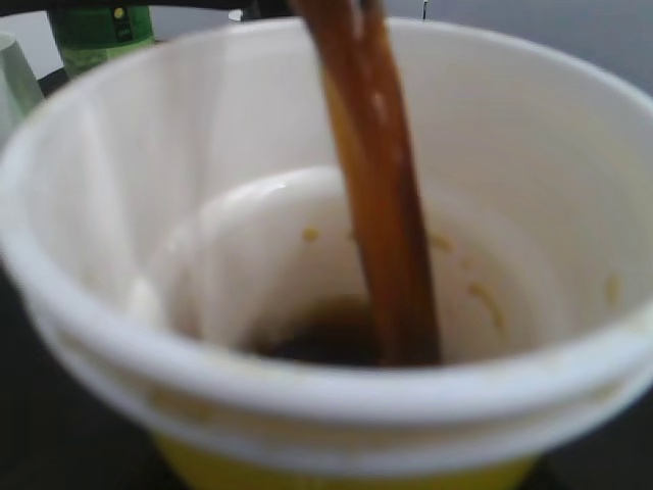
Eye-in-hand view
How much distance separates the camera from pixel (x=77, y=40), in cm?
About 30.2 cm
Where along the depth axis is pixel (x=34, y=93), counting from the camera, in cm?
About 35.4 cm
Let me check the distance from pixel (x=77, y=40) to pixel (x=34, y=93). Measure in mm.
About 79 mm
